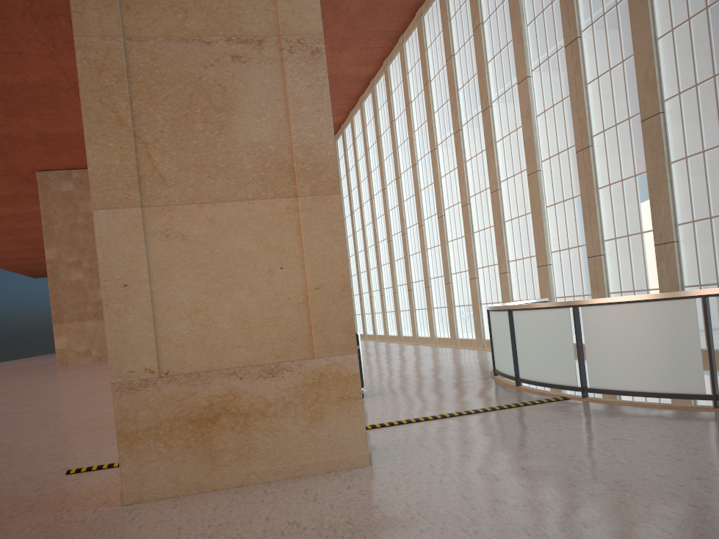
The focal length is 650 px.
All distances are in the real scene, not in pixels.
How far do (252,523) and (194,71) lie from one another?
540 cm

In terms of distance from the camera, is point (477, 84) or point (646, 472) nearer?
point (646, 472)

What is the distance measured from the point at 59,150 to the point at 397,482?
173 feet

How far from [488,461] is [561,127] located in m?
17.5

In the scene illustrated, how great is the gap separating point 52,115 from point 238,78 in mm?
41746

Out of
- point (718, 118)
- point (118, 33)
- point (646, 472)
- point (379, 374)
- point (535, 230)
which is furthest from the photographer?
point (535, 230)

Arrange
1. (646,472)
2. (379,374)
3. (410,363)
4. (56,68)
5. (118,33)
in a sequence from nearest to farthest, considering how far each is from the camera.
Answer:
(646,472)
(118,33)
(379,374)
(410,363)
(56,68)

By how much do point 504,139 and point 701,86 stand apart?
10712 mm

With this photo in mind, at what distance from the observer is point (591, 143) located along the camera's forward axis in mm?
21083

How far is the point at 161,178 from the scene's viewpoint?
7992mm

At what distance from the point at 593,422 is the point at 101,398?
17.3m

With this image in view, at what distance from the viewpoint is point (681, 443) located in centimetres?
767

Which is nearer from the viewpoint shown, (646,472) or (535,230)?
(646,472)

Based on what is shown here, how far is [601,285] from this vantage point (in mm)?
20973

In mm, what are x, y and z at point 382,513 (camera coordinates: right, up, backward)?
(222, -2381, -6207)

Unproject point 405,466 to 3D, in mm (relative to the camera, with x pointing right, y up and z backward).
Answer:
(568, -2457, -7970)

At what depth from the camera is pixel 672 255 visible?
17.7 meters

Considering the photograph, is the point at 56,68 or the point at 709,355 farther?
the point at 56,68

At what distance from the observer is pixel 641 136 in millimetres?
18870

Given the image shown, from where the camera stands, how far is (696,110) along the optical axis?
1678cm

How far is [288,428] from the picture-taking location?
805 cm

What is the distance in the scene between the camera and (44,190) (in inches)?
2288

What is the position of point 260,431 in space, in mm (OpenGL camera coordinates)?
(-1233, -2012, -7963)
